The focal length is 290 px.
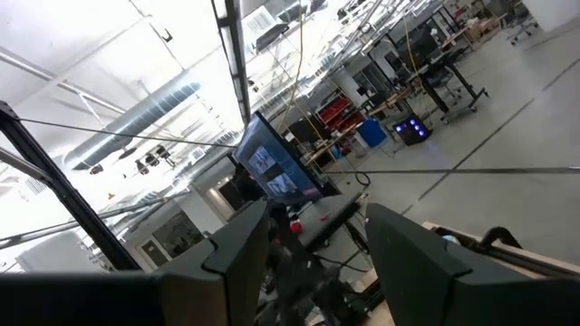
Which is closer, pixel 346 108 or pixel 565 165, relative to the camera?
pixel 565 165

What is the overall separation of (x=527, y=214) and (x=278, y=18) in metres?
3.384

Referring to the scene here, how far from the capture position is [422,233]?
78mm

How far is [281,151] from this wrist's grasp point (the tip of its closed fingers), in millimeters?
1040

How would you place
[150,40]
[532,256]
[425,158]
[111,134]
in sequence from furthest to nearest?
[425,158] → [111,134] → [150,40] → [532,256]

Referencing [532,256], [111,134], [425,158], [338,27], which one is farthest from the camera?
[338,27]

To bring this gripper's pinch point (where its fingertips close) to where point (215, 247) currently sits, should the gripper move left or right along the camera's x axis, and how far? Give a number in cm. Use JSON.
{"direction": "left", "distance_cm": 2.9}

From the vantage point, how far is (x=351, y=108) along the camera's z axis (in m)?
5.537

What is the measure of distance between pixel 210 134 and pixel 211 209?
125.4cm

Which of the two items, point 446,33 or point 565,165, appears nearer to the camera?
point 565,165

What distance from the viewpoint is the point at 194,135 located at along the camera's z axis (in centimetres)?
485.2

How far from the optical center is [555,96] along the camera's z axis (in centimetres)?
340.5

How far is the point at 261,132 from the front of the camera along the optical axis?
3.911 ft

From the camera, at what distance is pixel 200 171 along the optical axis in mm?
4962

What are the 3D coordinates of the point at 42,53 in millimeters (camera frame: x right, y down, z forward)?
(-2063, -918, 2424)

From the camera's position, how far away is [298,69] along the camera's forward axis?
16.930 feet

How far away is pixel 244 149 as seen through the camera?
1.507 metres

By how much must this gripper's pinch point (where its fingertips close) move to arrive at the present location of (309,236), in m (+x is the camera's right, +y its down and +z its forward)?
(0.070, 0.291, 1.153)

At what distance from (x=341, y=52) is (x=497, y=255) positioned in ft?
16.956

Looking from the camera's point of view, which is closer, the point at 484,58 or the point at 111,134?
the point at 111,134

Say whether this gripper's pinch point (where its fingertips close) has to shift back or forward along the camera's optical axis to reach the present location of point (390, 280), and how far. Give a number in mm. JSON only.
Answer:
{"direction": "back", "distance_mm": 24}

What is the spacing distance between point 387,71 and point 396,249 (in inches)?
230.39

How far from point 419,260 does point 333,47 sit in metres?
5.660

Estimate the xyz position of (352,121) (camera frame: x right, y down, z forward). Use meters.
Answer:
(1.175, -0.803, 5.552)

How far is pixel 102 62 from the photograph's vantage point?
9.612ft

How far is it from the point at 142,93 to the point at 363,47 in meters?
3.839

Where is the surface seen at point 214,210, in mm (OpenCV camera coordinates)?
(-1266, 766, 4891)
